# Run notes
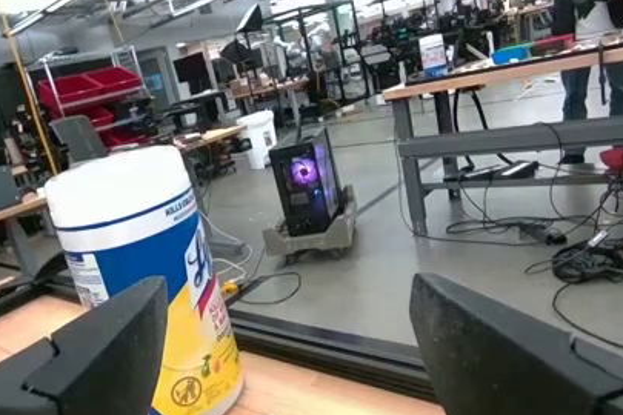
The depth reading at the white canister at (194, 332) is 15.0 in.
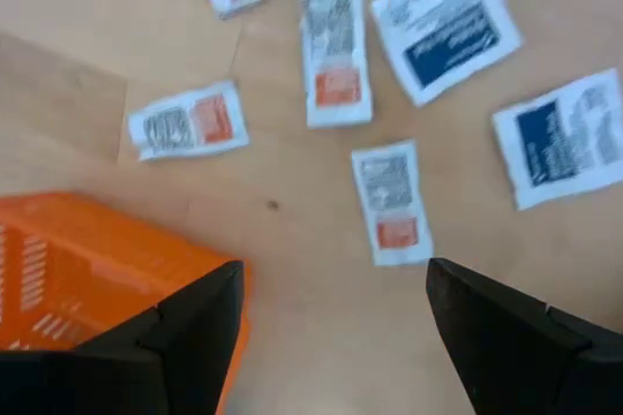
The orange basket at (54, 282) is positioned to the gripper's left.
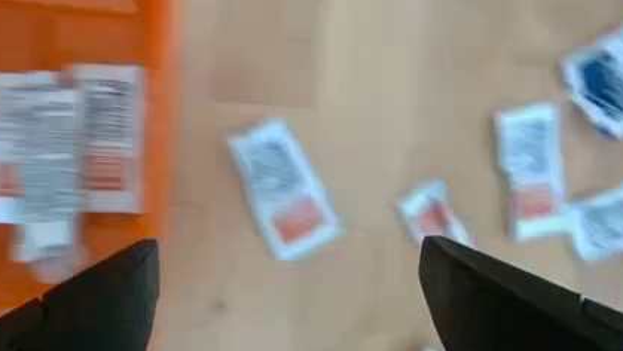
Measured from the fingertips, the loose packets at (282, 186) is 4.3 in away.
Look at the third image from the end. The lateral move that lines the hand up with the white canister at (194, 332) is 1.8 in to the left.
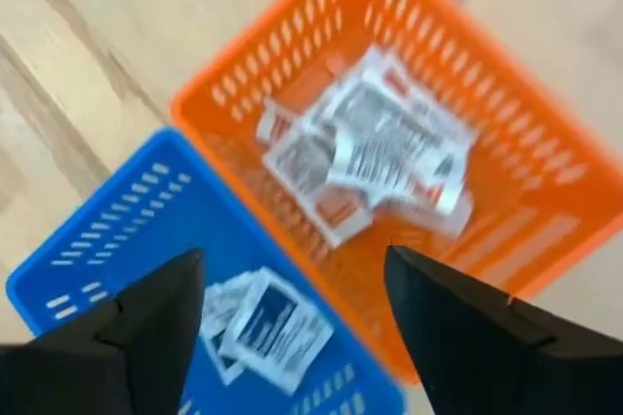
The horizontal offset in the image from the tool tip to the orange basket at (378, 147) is 1.9 in to the right.
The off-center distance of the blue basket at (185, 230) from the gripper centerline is 1.9 in to the left.
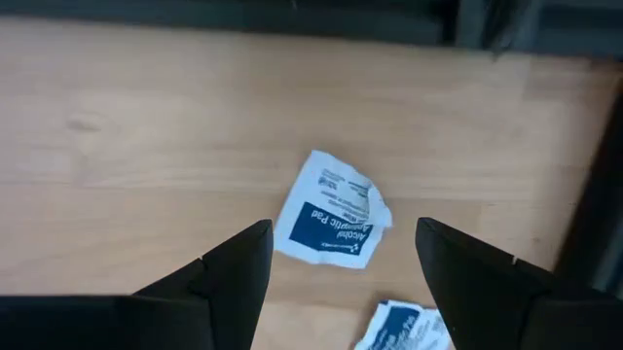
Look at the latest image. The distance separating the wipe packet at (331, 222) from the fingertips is 1.2 in.
